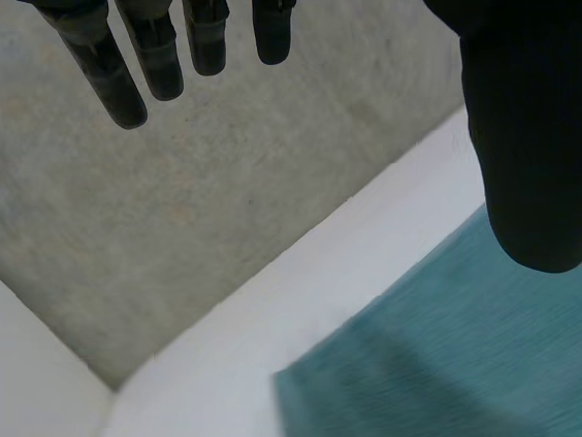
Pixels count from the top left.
| depth at the surface at <103, 342> | 63.0 cm |
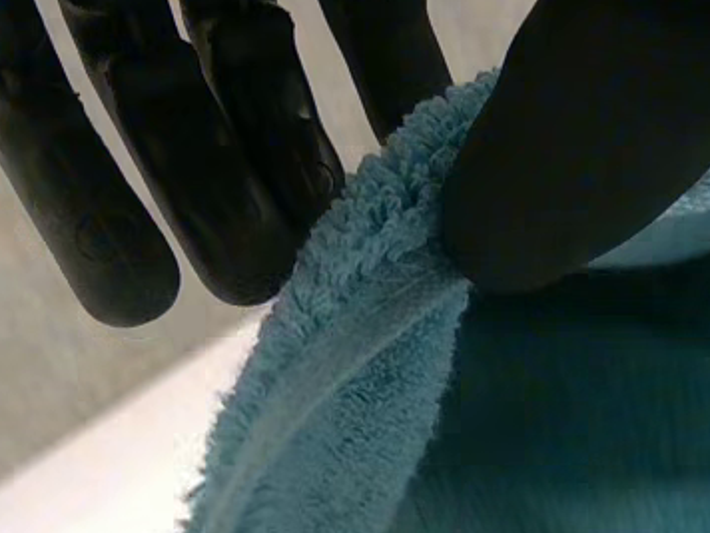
| depth at the surface at <74, 304> | 57.0 cm |
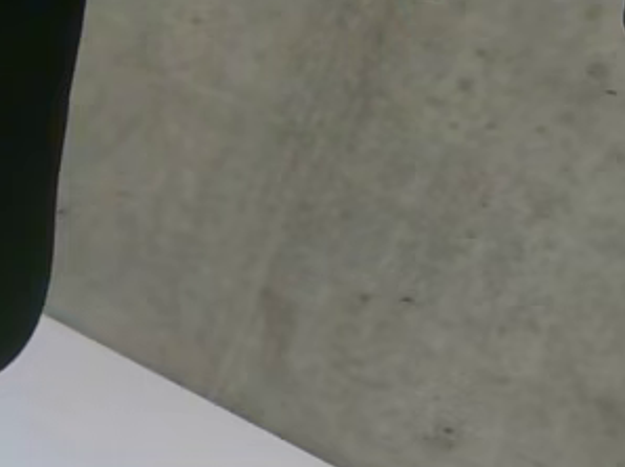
| depth at the surface at <336, 97> | 71.5 cm |
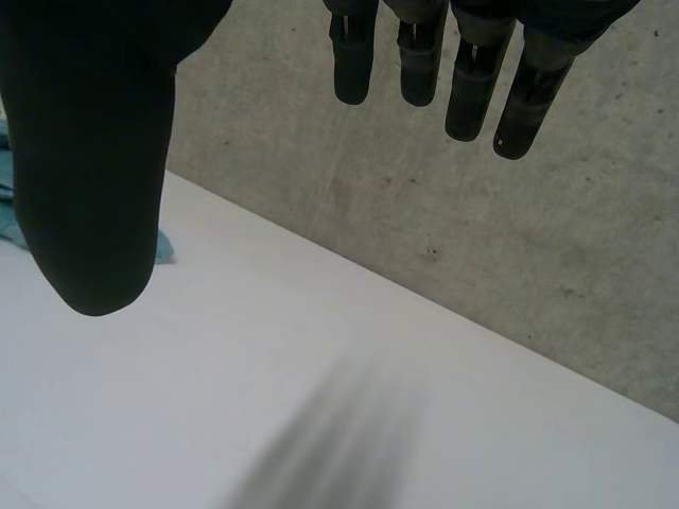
| depth at the surface at <611, 308> | 59.2 cm |
